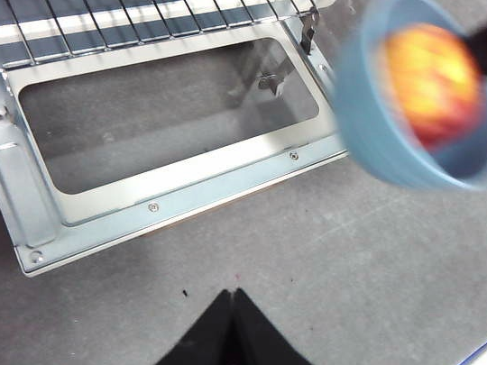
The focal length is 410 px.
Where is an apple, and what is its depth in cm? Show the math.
Pixel: (434, 74)
Opposite edges: (412, 26), (456, 139)
Apparent size = √((456 − 412)² + (139 − 26)²) = 121 px
True size ≈ 7.4 cm
Distance = focal length × true size ÷ apparent size = 410 × 7.4 ÷ 121 = 25.1 cm
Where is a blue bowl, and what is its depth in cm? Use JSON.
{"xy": [467, 164], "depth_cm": 26.1}
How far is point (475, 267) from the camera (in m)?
0.397
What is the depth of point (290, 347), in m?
0.096
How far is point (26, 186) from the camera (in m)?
0.259
